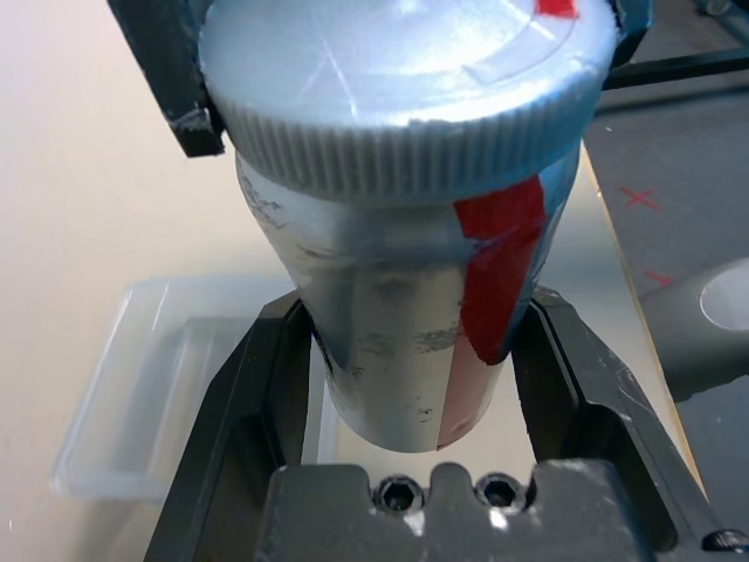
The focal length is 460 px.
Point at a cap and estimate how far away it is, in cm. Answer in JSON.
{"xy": [352, 100], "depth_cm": 5.6}
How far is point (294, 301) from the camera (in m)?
0.12
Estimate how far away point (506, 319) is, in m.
0.10
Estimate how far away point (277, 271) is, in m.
0.26
